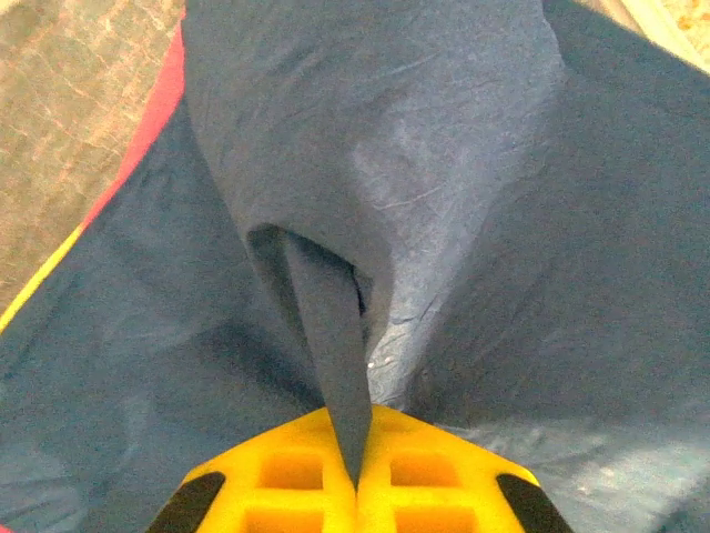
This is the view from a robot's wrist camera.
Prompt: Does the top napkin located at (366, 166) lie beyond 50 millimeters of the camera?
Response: yes

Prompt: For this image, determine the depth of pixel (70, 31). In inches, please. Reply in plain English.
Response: Along the camera's viewing axis, pixel (70, 31) is 8.3 inches out.

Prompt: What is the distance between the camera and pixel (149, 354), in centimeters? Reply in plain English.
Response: The range from the camera to pixel (149, 354) is 12.5 centimeters.

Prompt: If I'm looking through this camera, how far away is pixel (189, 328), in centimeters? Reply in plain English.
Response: Seen from the camera, pixel (189, 328) lies at a depth of 12.5 centimeters.

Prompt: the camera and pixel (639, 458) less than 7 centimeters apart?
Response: no

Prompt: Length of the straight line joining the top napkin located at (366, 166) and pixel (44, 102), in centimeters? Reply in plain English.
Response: The distance separating the top napkin located at (366, 166) and pixel (44, 102) is roughly 18.9 centimeters.

